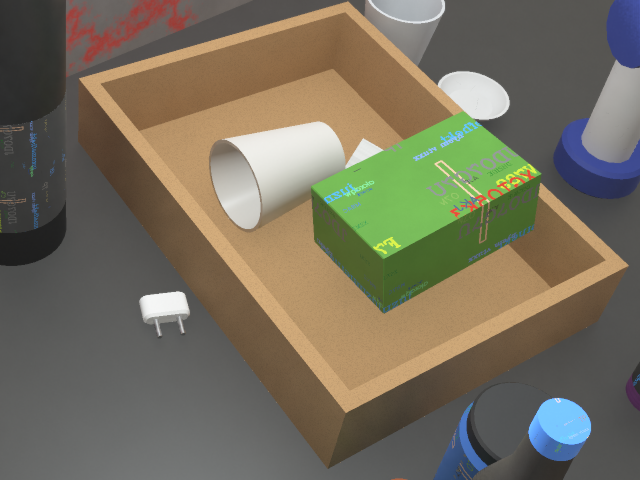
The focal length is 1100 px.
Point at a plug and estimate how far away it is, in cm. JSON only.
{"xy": [165, 310], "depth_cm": 88.5}
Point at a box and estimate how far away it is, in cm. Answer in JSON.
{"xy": [424, 209], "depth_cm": 86.6}
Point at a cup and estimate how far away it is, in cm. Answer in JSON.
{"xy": [274, 171], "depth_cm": 92.5}
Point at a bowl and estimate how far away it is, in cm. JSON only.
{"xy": [476, 94], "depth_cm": 116.3}
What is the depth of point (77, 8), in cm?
137.7
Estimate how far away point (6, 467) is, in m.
0.783
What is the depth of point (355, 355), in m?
0.900
